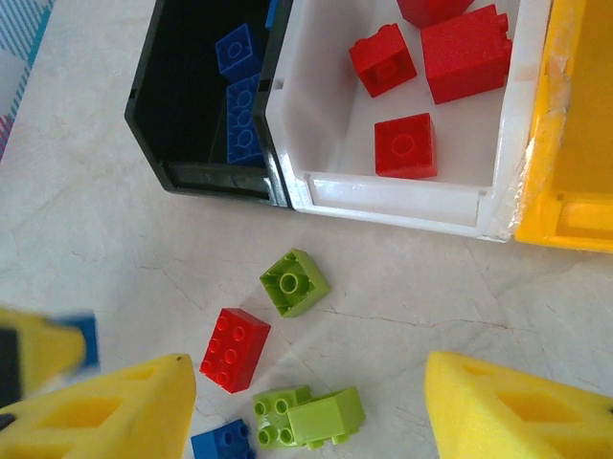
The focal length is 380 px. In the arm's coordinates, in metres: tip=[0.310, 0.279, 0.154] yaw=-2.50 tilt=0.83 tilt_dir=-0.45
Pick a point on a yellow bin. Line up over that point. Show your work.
Yellow bin: at (567, 205)
Going straight down, the gripper lands at: (419, 345)
Gap right in the picture ≈ 0.073 m
Gap up in the picture ≈ 0.058 m
Picture right, in the arm's axes = (cos(yaw), sin(yaw)) = (cos(-2.50), sin(-2.50)) = (-0.801, -0.598)
Picture up, in the arm's axes = (-sin(yaw), cos(yaw)) = (0.598, -0.801)
Move = gap right × picture right + gap up × picture up = 0.073 × (-0.801, -0.598) + 0.058 × (0.598, -0.801) = (-0.024, -0.090) m
Goal = tip + move = (0.310, 0.279) + (-0.024, -0.090) = (0.286, 0.189) m
Distance to move = √((-0.024)² + (-0.090)²) = 0.093 m
Lined up already (within 0.02 m)? 0.093 ≥ 0.02, so no
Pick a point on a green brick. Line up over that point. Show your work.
Green brick: at (294, 284)
Going straight down, the gripper lands at: (419, 345)
Gap right in the picture ≈ -0.073 m
Gap up in the picture ≈ 0.038 m
Picture right, in the arm's axes = (cos(yaw), sin(yaw)) = (cos(-2.50), sin(-2.50)) = (-0.801, -0.598)
Picture up, in the arm's axes = (-sin(yaw), cos(yaw)) = (0.598, -0.801)
Move = gap right × picture right + gap up × picture up = -0.073 × (-0.801, -0.598) + 0.038 × (0.598, -0.801) = (0.081, 0.013) m
Goal = tip + move = (0.310, 0.279) + (0.081, 0.013) = (0.391, 0.292) m
Distance to move = √(0.081² + 0.013²) = 0.082 m
Lined up already (within 0.02 m)? 0.082 ≥ 0.02, so no
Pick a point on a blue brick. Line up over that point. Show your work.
Blue brick: at (239, 50)
Going straight down, the gripper lands at: (419, 345)
Gap right in the picture ≈ -0.110 m
Gap up in the picture ≈ 0.218 m
Picture right, in the arm's axes = (cos(yaw), sin(yaw)) = (cos(-2.50), sin(-2.50)) = (-0.801, -0.598)
Picture up, in the arm's axes = (-sin(yaw), cos(yaw)) = (0.598, -0.801)
Move = gap right × picture right + gap up × picture up = -0.110 × (-0.801, -0.598) + 0.218 × (0.598, -0.801) = (0.218, -0.109) m
Goal = tip + move = (0.310, 0.279) + (0.218, -0.109) = (0.528, 0.170) m
Distance to move = √(0.218² + (-0.109)²) = 0.244 m
Lined up already (within 0.02 m)? 0.244 ≥ 0.02, so no
